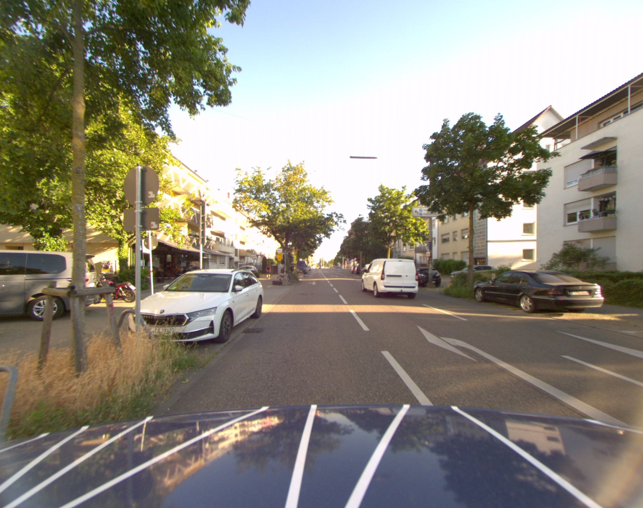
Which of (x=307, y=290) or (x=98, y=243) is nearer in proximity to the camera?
(x=307, y=290)

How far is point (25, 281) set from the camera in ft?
22.3

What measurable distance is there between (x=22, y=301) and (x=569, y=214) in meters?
32.4

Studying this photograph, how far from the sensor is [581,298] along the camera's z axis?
8.17 metres

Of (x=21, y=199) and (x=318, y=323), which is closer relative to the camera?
(x=318, y=323)

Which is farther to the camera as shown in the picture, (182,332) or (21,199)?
(21,199)

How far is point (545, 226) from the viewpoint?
75.5 ft

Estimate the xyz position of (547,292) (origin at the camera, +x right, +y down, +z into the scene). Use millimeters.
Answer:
(6844, 1195, 8474)

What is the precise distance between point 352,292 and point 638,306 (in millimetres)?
10950

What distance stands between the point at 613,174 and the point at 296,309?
21.7 m

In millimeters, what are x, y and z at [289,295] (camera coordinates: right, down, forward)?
(-1760, 2281, 14635)

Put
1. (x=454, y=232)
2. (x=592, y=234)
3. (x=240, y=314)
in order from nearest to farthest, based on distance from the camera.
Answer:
1. (x=240, y=314)
2. (x=592, y=234)
3. (x=454, y=232)

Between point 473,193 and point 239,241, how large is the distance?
44.0 meters

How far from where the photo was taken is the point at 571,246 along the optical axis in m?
19.5

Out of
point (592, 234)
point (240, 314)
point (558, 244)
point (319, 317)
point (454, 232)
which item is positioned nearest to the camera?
point (240, 314)

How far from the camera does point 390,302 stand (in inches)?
449

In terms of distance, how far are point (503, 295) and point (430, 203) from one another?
586cm

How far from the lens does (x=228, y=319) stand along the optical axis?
18.3ft

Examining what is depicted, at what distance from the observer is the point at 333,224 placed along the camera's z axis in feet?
92.4

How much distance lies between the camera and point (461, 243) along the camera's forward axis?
35.0m

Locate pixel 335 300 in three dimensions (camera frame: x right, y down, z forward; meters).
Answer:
(0.60, 2.12, 12.18)

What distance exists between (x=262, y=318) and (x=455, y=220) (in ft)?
112

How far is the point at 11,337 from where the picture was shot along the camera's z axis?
5.99 meters
